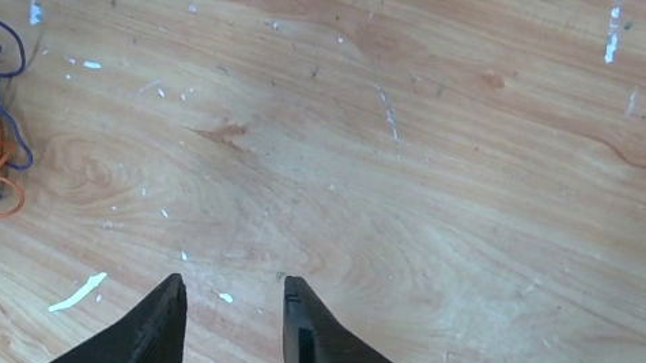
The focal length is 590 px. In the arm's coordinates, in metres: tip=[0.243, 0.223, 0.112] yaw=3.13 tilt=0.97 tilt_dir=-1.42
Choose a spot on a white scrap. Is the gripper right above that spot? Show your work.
White scrap: pixel (98, 278)
Spot straight below the gripper: (300, 279)
Error right in the picture ≈ -0.094 m
Error up in the picture ≈ 0.000 m
Picture right, in the arm's axes = (cos(yaw), sin(yaw)) = (cos(3.13), sin(3.13)) = (-1.000, 0.012)
Picture up, in the arm's axes = (-sin(yaw), cos(yaw)) = (-0.012, -1.000)
Move = error right × picture right + error up × picture up = -0.094 × (-1.000, 0.012) + 0.000 × (-0.012, -1.000) = (0.094, -0.001) m
Goal = tip + move = (0.243, 0.223) + (0.094, -0.001) = (0.337, 0.222) m
Length of the move = √(0.094² + (-0.001)²) = 0.094 m
Lined up (within 0.02 m)? 0.094 ≥ 0.02, so no
